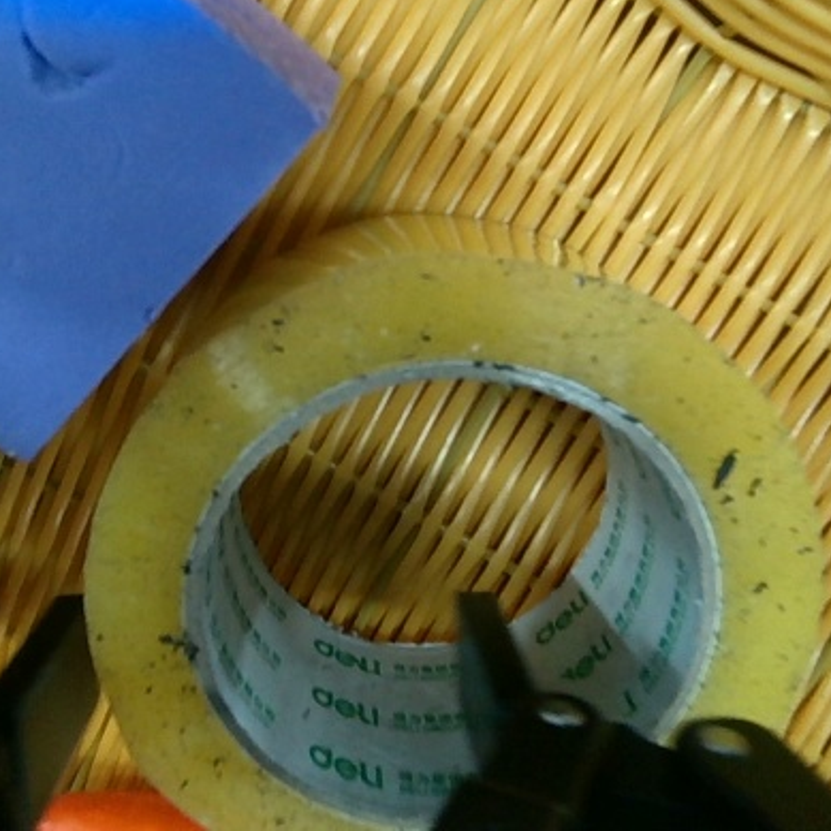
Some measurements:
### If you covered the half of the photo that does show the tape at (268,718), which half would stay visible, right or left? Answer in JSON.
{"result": "right"}

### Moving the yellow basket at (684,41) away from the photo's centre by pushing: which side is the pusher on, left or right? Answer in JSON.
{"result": "left"}

